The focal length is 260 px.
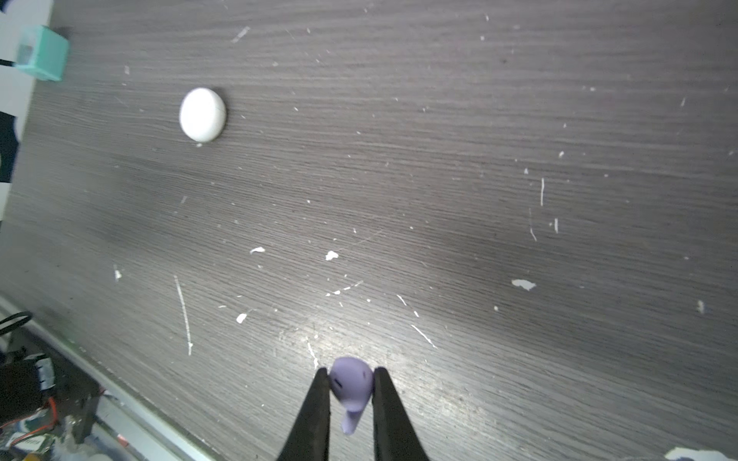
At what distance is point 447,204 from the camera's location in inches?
7.29

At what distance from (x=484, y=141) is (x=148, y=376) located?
38.0 centimetres

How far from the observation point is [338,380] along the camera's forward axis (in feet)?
0.281

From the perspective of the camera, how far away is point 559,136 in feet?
0.543

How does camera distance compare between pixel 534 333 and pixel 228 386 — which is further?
pixel 228 386

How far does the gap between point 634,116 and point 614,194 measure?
45mm

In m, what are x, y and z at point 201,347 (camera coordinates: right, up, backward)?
(-0.146, -0.104, -0.252)

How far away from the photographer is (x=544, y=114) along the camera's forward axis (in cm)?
17.0

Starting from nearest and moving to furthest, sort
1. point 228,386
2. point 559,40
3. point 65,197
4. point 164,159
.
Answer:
point 559,40
point 228,386
point 164,159
point 65,197

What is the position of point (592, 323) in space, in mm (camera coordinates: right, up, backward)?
(141, -49, -151)

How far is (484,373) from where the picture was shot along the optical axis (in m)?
0.168

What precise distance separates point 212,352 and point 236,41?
297 millimetres

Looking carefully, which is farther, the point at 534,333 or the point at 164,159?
the point at 164,159

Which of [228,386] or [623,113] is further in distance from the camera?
[228,386]

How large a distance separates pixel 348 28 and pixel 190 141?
0.648 feet

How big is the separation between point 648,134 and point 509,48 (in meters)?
0.096

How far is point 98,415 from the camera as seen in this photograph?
0.964ft

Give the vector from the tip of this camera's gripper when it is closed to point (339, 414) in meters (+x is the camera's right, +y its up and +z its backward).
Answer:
(-0.009, -0.080, -0.104)

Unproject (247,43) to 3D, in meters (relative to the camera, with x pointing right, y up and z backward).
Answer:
(-0.108, 0.184, -0.267)

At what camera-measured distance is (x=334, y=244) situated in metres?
0.213

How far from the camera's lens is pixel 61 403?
0.979ft

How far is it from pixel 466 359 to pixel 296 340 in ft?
0.433

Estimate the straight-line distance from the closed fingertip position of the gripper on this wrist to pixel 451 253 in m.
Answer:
0.118

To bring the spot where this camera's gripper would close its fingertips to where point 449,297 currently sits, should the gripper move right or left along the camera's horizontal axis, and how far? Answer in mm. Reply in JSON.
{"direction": "right", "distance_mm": 69}

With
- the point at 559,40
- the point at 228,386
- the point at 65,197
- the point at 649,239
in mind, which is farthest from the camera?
the point at 65,197

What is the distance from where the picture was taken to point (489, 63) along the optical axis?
184mm

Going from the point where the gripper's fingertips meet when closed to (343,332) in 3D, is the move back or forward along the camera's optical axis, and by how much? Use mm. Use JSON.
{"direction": "forward", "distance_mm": 109}
